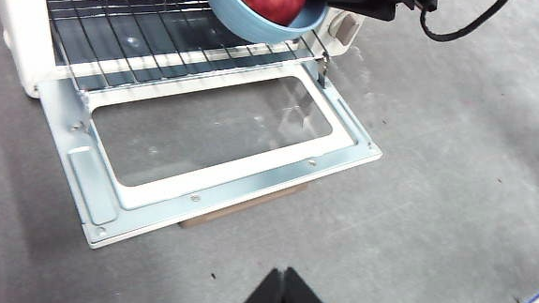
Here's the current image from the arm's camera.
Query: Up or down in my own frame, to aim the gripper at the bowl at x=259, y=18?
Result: It's up.
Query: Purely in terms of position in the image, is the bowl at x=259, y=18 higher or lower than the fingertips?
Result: The bowl at x=259, y=18 is higher in the image.
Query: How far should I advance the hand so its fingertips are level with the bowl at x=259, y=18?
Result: 291 mm in the pointing direction.
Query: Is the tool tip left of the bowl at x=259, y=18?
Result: no
